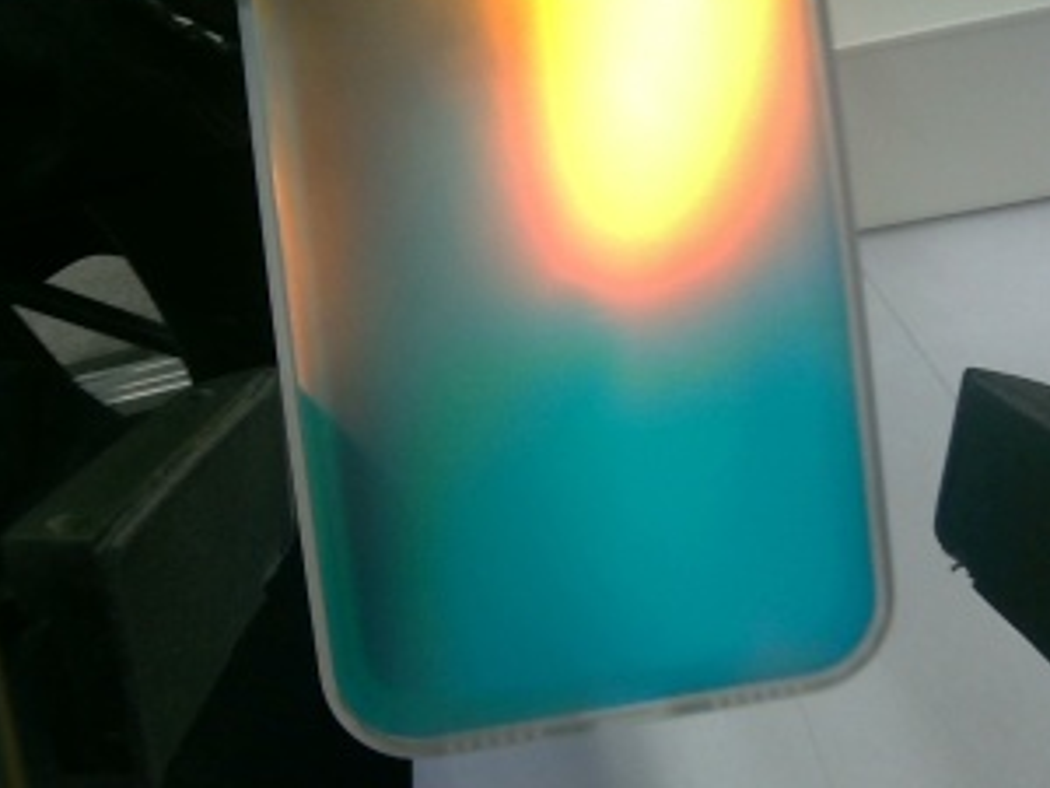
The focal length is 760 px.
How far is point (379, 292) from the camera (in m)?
0.088
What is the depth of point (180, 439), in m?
0.074
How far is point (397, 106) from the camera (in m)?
0.097
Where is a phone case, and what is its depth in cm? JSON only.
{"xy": [565, 271], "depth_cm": 8.3}
